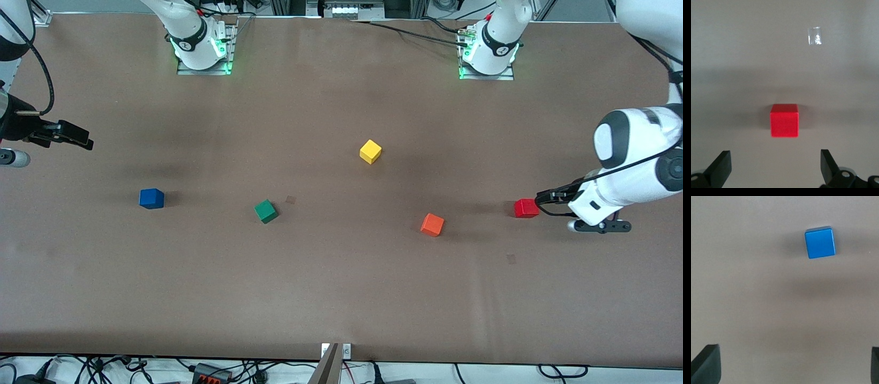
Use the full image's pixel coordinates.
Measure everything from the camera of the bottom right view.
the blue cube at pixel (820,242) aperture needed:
52 mm
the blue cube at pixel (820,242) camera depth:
461 mm
